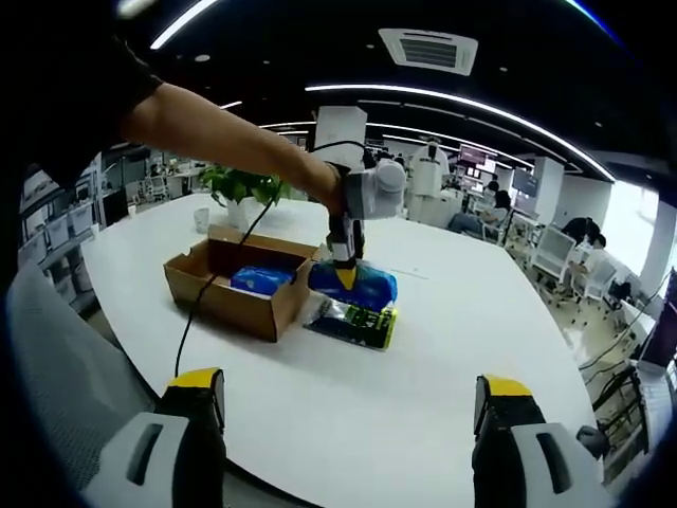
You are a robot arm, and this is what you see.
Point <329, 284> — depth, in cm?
about 35.6 cm
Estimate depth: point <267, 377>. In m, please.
about 0.284 m
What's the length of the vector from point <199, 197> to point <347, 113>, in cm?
about 498.8 cm
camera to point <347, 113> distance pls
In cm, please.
about 475.1 cm
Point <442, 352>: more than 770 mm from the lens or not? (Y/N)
N
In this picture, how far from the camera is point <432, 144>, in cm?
about 235.4 cm
